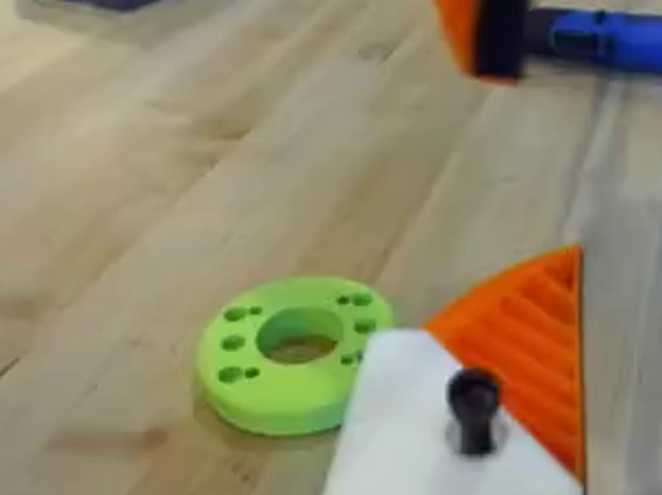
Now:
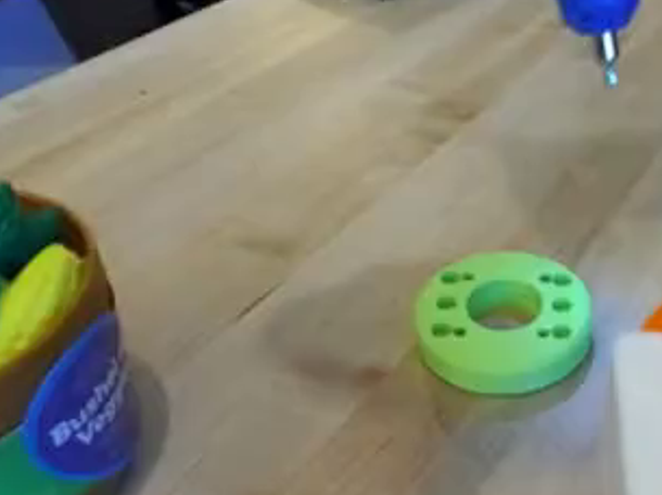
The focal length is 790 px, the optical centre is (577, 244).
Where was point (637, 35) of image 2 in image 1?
[416, 32]
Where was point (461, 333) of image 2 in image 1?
[253, 373]
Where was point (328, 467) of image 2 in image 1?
out of view
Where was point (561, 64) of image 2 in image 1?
[338, 68]
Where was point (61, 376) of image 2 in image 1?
out of view
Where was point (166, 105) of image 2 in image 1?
out of view
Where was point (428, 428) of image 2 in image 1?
[228, 486]
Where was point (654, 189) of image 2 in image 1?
[452, 190]
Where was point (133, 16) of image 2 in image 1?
out of view
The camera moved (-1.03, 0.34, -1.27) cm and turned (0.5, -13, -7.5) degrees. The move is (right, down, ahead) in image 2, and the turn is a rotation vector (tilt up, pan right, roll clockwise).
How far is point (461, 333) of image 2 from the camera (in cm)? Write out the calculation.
Match in image 1: (253, 373)
Lens distortion: small
Without the rotation = (253, 373) rotated by (-0.5, 13, 7.5) degrees = (434, 342)
Disparity in x = 434 - 461 = -27 px
Pixels from centre = 434 - 577 = -143 px
Depth = (focal length × move right - pixels from centre × move ahead) / disparity = (790 × (-1.03) - (-143) × (-1.27)) / (-27) = (-813.7 - 181.61) / (-27) = -995.31 / (-27) = 36.9 cm
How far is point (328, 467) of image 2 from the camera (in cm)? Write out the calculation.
Match in image 1: out of view, so can't triangulate
Depth ≈ 33.7 cm
